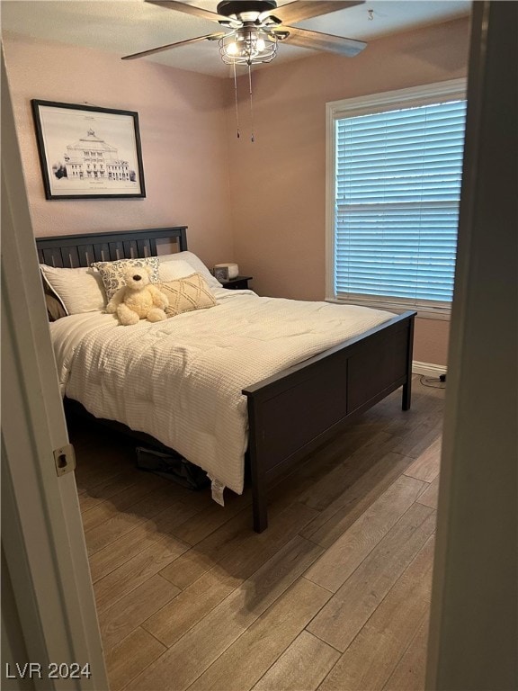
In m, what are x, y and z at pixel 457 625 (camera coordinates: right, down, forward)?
(0.32, 0.45, 0.77)

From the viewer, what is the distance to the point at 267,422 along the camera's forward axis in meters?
2.13

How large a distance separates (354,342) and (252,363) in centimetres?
70

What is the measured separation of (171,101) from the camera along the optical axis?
4.19 m

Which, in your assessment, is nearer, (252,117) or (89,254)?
(89,254)

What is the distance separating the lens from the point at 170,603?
6.04 ft

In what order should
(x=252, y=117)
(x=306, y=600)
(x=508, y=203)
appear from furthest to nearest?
1. (x=252, y=117)
2. (x=306, y=600)
3. (x=508, y=203)

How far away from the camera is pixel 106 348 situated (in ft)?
8.91

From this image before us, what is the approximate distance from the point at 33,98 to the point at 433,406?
3.59m

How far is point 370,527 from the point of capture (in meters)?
2.23

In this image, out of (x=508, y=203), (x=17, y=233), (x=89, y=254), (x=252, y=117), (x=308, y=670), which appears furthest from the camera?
(x=252, y=117)

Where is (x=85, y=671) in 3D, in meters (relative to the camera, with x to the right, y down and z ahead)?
(-0.40, 0.75, 1.09)

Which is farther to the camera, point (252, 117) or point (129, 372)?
point (252, 117)

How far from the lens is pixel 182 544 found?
215cm

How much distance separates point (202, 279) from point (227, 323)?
2.47 feet

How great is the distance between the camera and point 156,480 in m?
2.69

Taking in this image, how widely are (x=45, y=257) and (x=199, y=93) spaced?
2167 mm

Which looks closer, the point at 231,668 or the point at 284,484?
the point at 231,668

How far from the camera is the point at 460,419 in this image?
691 mm

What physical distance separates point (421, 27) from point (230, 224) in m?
2.36

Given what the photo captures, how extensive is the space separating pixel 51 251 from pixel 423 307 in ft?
9.61

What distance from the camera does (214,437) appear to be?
2197 millimetres

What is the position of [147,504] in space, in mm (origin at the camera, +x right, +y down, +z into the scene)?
(-574, 821, 2461)
